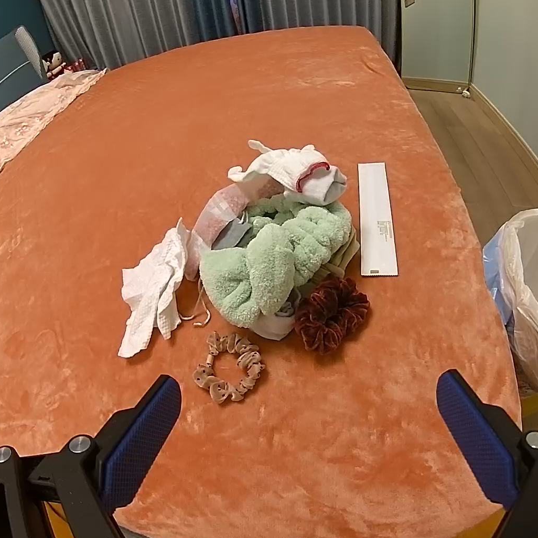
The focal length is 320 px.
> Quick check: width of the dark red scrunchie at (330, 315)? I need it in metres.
Approx. 0.056 metres.
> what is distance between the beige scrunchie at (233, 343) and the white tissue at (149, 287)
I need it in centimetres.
Approx. 13.0 centimetres.
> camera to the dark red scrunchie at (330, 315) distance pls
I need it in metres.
Approx. 0.320 metres.
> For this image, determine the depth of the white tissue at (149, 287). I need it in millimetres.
Approx. 358 millimetres.
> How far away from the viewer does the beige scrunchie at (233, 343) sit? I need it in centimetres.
Approx. 32.9 centimetres.
